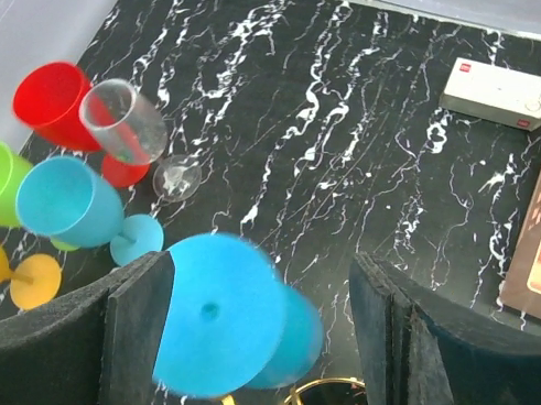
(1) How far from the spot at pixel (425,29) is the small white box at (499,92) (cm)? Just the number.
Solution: 15.4
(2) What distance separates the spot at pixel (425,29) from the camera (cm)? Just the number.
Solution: 59.4
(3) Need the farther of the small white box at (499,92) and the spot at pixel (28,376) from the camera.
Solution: small white box at (499,92)
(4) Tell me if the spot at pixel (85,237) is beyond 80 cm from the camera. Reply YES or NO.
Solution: NO
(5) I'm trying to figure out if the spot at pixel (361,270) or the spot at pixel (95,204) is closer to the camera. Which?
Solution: spot at pixel (361,270)
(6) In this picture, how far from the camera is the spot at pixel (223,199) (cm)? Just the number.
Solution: 56.1
